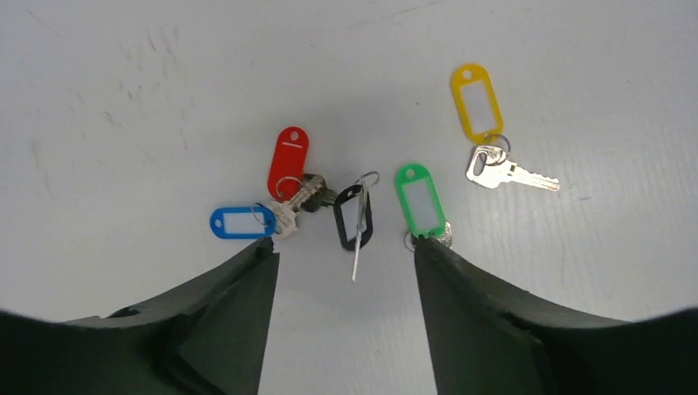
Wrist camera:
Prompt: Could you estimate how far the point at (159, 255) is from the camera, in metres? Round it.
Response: 0.27 metres

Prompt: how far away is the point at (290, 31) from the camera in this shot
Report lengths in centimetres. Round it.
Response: 24 centimetres

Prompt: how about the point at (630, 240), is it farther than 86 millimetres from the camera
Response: yes

